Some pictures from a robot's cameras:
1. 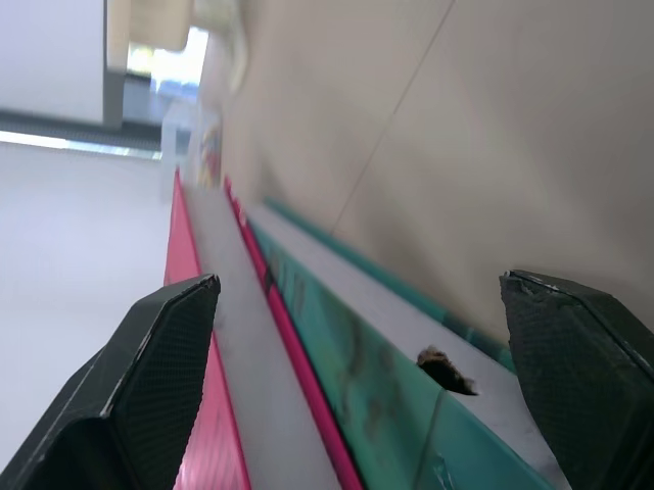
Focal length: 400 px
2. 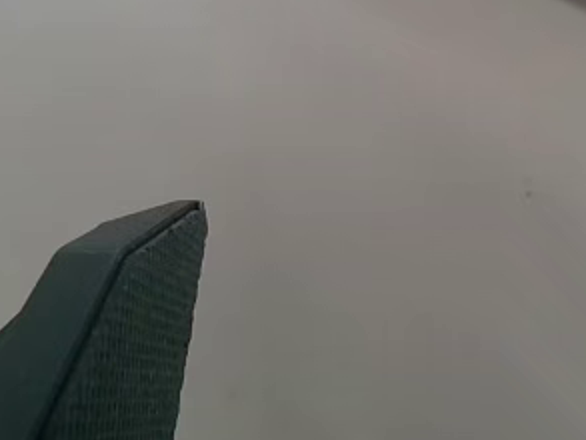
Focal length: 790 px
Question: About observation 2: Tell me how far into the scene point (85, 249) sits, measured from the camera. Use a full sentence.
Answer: The image puts point (85, 249) at a depth of 8.2 cm.

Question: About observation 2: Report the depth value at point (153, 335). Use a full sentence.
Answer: The distance between the lens and point (153, 335) is 8.3 cm.

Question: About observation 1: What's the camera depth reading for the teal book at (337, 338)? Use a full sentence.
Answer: The estimated depth of the teal book at (337, 338) from the camera is 12.5 cm.

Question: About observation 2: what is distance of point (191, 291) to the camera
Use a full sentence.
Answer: Seen from the camera, point (191, 291) lies at a depth of 10.0 cm.

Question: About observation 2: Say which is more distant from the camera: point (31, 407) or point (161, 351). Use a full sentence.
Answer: Comparing point (31, 407) with point (161, 351), the object at greater depth is point (161, 351).

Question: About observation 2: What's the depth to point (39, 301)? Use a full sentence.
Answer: The camera sees point (39, 301) at a depth of 7.3 cm.

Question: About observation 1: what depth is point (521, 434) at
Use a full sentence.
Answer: The distance between the lens and point (521, 434) is 7.7 cm.

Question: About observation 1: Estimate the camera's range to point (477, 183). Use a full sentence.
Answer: From the lens, point (477, 183) is about 11.2 cm away.

